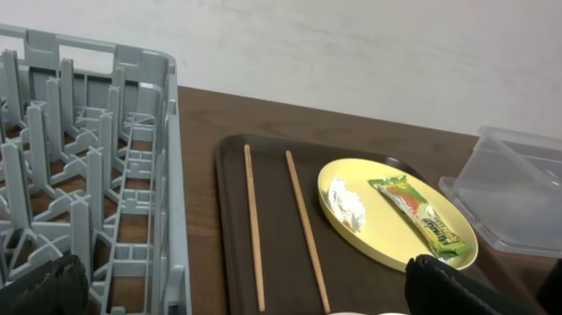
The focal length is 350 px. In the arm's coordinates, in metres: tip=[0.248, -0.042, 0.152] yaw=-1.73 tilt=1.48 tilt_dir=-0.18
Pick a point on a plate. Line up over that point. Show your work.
Plate: pixel (386, 231)
Where the gripper would land: below the picture
Offset right in the picture ≈ 0.200 m
Offset up in the picture ≈ 0.220 m
Picture right, in the arm's axes = (cos(yaw), sin(yaw)) = (cos(-1.73), sin(-1.73)) = (-0.159, -0.987)
Picture up, in the arm's axes = (-sin(yaw), cos(yaw)) = (0.987, -0.159)
Move = offset right × picture right + offset up × picture up = 0.200 × (-0.159, -0.987) + 0.220 × (0.987, -0.159) = (0.185, -0.232) m
Goal = tip + move = (0.248, -0.042) + (0.185, -0.232) = (0.433, -0.274) m
Length of the move = √(0.185² + (-0.232)²) = 0.297 m
Lined up already (within 0.02 m)? 0.297 ≥ 0.02, so no
